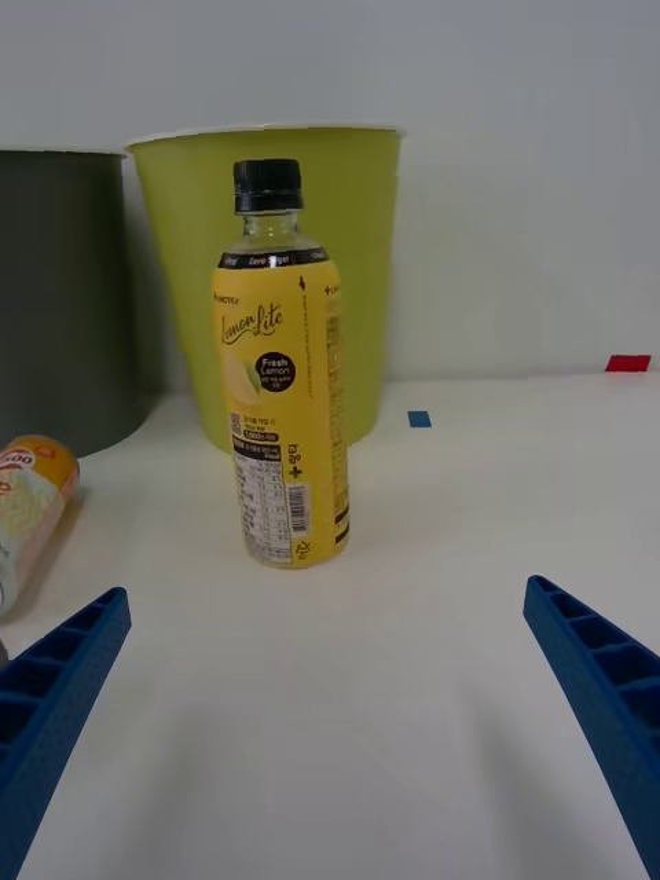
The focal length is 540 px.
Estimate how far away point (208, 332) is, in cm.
39.2
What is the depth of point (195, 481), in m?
0.40
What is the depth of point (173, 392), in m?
0.58
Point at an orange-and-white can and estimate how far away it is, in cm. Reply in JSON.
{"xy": [28, 503], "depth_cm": 30.3}
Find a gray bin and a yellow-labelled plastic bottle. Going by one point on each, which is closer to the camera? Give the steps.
Gray bin: pixel (62, 296), depth ≈ 39.3 cm
Yellow-labelled plastic bottle: pixel (281, 369), depth ≈ 24.9 cm
Compare the depths: 24.9 < 39.3
Closer to the camera: yellow-labelled plastic bottle
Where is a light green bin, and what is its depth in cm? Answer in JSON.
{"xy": [352, 248], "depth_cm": 36.8}
